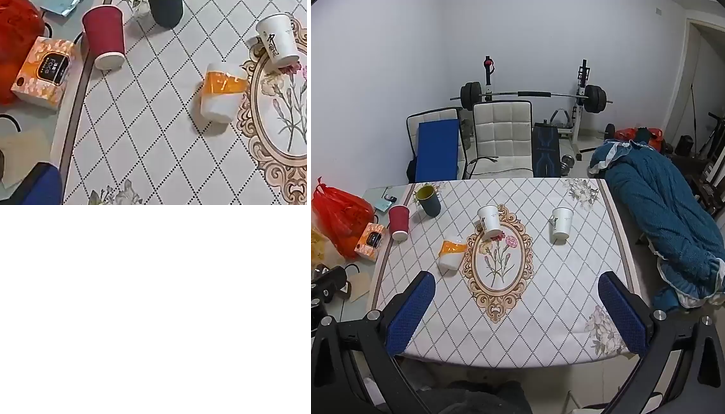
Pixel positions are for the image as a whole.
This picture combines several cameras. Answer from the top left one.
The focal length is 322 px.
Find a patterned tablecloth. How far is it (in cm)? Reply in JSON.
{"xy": [172, 186], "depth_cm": 53.0}
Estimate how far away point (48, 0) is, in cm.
76.9
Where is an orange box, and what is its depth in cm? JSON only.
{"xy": [48, 70], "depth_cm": 60.1}
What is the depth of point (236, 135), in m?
0.574
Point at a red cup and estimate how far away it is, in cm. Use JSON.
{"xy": [104, 38], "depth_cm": 62.1}
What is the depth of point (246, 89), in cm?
62.0
